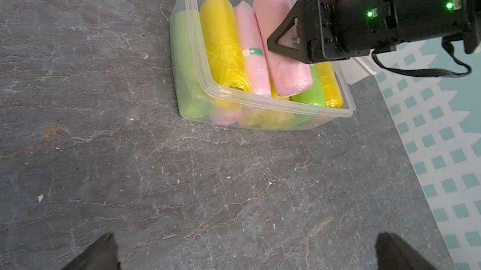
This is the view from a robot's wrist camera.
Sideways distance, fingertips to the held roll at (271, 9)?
right by 1.4 inches

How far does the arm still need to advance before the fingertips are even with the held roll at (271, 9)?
about 12.2 inches

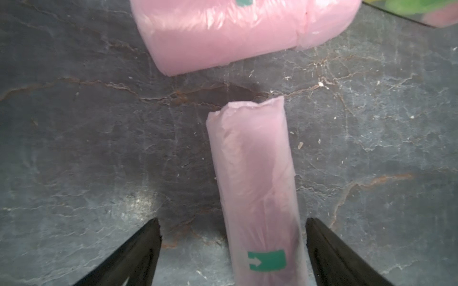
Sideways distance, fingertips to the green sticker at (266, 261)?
right by 0.7 inches

